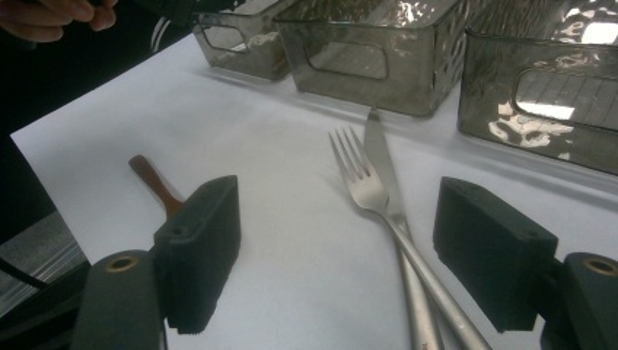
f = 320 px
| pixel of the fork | x=365, y=181 |
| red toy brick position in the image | No red toy brick visible. |
